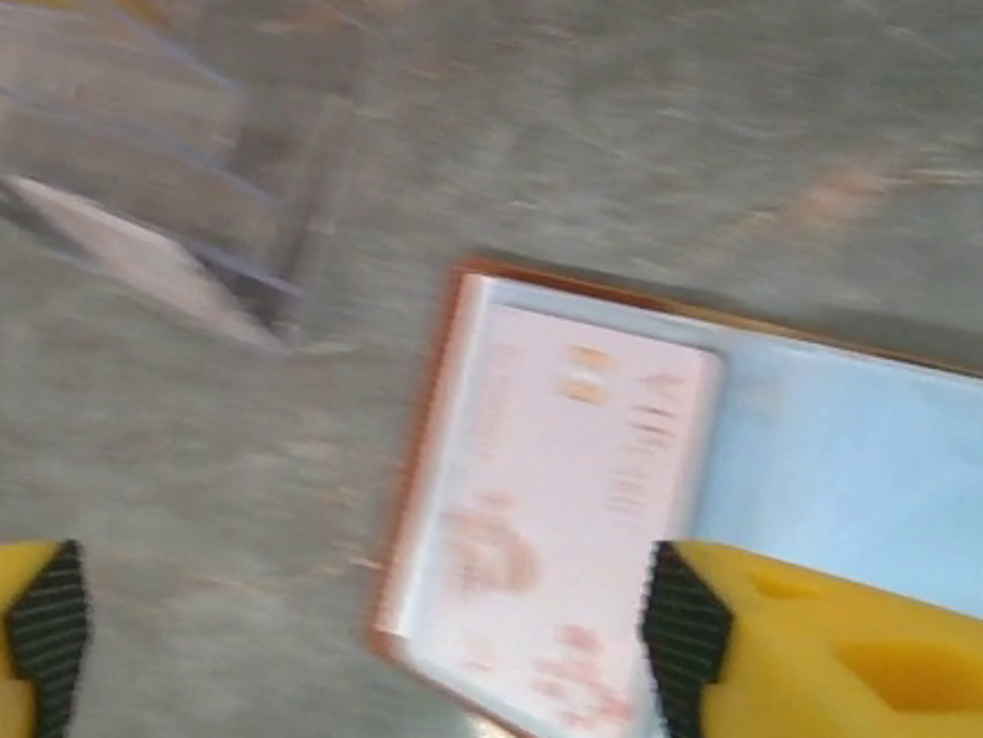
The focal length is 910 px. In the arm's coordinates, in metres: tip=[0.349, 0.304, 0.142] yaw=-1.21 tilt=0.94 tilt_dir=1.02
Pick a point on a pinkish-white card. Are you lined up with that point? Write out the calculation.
Pinkish-white card: pixel (576, 446)
Going straight down, the gripper lands at: (736, 523)
Gap right in the image ≈ -0.033 m
Gap up in the image ≈ 0.016 m
Image right, in the arm's axes = (cos(yaw), sin(yaw)) = (cos(-1.21), sin(-1.21)) = (0.353, -0.936)
Image up, in the arm's axes = (-sin(yaw), cos(yaw)) = (0.936, 0.353)
Move = gap right × image right + gap up × image up = -0.033 × (0.353, -0.936) + 0.016 × (0.936, 0.353) = (0.003, 0.037) m
Goal = tip + move = (0.349, 0.304) + (0.003, 0.037) = (0.352, 0.341) m
Distance to move = √(0.003² + 0.037²) = 0.037 m
Lined up (within 0.02 m)? 0.037 ≥ 0.02, so no
